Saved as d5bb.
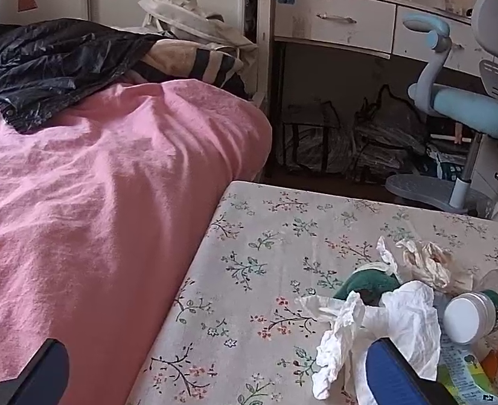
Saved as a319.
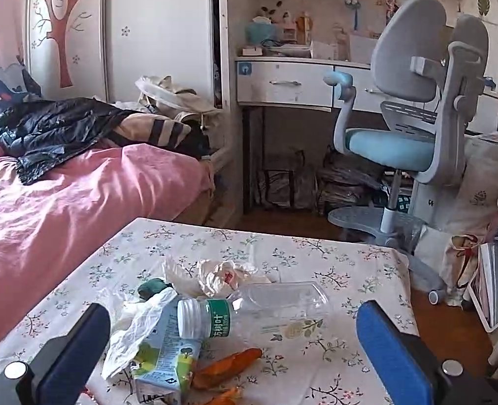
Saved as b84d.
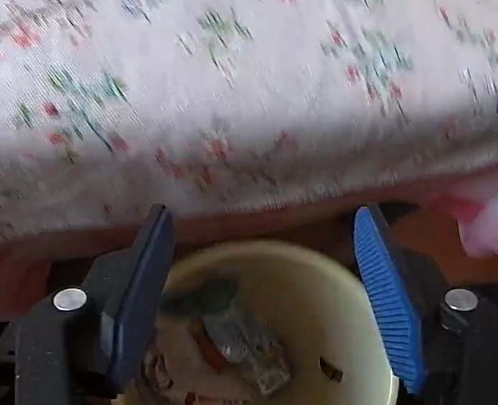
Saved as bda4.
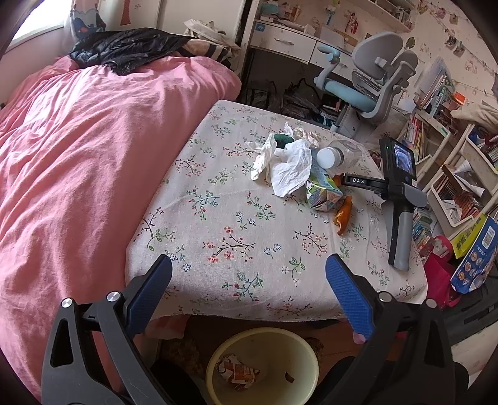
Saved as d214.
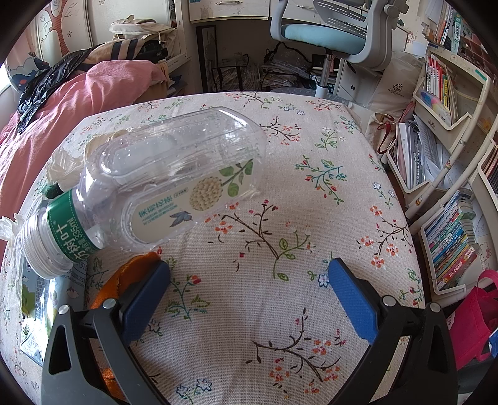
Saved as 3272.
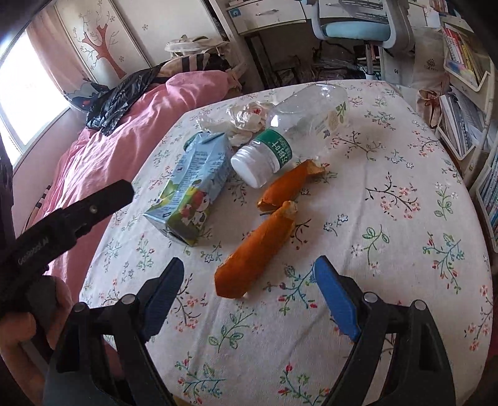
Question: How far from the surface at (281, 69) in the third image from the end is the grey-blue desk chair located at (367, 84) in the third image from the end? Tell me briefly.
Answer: Estimated: 1.030 m.

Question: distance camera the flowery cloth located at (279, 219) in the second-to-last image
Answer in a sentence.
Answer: It's about 0.133 m away.

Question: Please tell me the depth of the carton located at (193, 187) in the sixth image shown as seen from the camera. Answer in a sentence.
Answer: I'd say 0.177 m.

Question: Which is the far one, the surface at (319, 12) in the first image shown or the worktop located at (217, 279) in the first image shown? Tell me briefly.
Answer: The surface at (319, 12) in the first image shown.

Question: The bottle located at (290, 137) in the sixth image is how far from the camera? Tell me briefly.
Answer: Roughly 0.167 m from the viewpoint.

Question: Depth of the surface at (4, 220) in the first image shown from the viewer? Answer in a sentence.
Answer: That's 0.297 m.

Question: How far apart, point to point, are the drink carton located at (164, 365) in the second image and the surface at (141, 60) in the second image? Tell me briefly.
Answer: About 1.383 m, straight-line.

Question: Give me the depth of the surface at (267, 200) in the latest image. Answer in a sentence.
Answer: That's 0.164 m.

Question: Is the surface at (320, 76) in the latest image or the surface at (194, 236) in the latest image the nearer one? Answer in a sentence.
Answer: The surface at (194, 236) in the latest image is nearer the lens.

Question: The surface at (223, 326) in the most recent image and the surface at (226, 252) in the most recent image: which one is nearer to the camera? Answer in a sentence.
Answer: It's the surface at (223, 326) in the most recent image.

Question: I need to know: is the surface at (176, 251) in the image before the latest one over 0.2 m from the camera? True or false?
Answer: False

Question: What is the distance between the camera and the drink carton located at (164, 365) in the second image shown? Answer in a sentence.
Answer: It's about 0.247 m away.

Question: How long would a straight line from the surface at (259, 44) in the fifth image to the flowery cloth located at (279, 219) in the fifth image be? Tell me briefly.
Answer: Looks like 1.524 m.

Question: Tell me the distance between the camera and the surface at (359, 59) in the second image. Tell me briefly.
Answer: 1.453 m or so.

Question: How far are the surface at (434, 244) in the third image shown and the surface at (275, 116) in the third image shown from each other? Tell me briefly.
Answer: Roughly 0.561 m in a straight line.

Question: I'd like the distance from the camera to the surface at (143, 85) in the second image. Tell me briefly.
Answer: Around 1.138 m.

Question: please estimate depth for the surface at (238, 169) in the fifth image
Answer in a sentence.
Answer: It's roughly 0.104 m from the lens.

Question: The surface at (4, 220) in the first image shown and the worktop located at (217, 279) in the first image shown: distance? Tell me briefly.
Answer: About 0.216 m apart.

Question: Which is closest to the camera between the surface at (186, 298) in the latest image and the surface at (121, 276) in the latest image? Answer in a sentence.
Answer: Pretty sure it's the surface at (186, 298) in the latest image.

